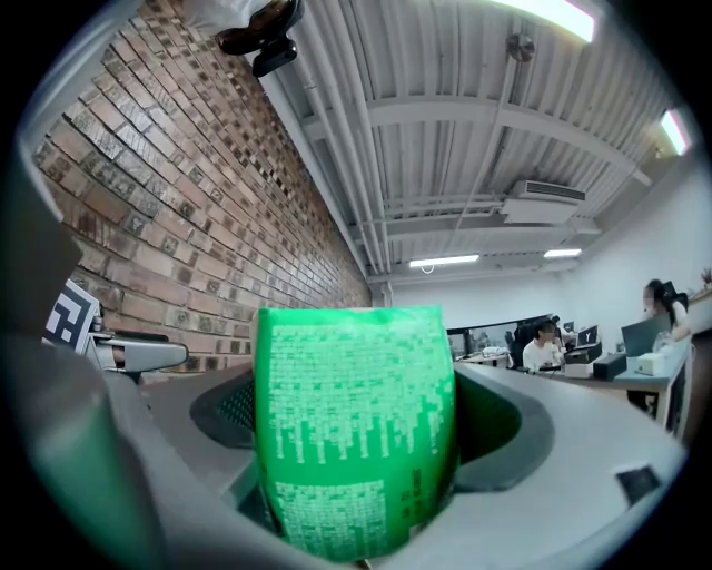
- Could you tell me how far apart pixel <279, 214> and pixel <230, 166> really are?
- From pixel <279, 214> to pixel <230, 166> it is 357 mm.
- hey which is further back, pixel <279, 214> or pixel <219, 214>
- As for pixel <279, 214> and pixel <219, 214>, the farther away is pixel <279, 214>.
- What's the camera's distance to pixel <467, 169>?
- The camera's distance to pixel <467, 169> comes out to 1513 mm.
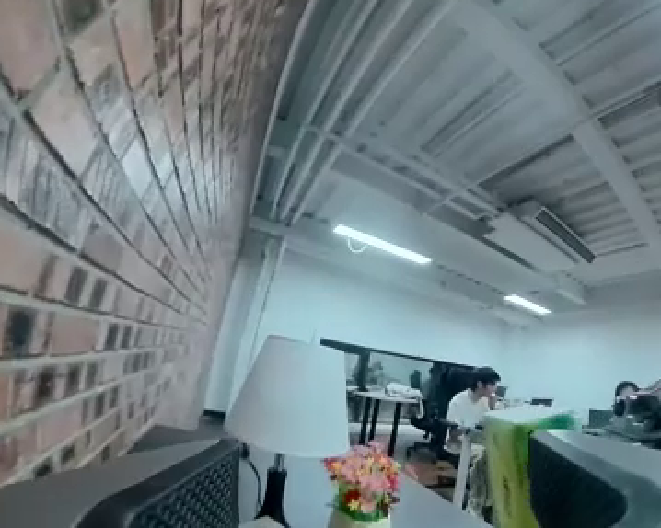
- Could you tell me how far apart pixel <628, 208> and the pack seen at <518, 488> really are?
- From pixel <628, 208> to the pack seen at <518, 488> it is 2697 mm.
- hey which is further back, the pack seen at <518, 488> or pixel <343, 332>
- As for the pack seen at <518, 488> and pixel <343, 332>, the farther away is pixel <343, 332>.
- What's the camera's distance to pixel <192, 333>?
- The camera's distance to pixel <192, 333> comes out to 1364 mm.
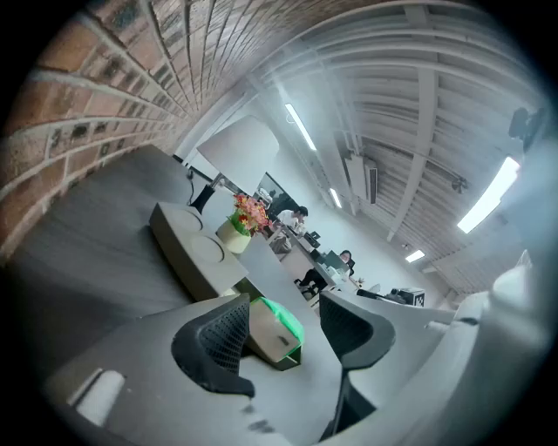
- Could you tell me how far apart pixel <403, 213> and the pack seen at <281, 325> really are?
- From pixel <403, 213> to the pack seen at <281, 325> it is 3247 mm.
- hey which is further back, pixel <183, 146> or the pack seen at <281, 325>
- As for pixel <183, 146> and the pack seen at <281, 325>, the farther away is pixel <183, 146>.
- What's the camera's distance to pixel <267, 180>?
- The camera's distance to pixel <267, 180> comes out to 3992 mm.
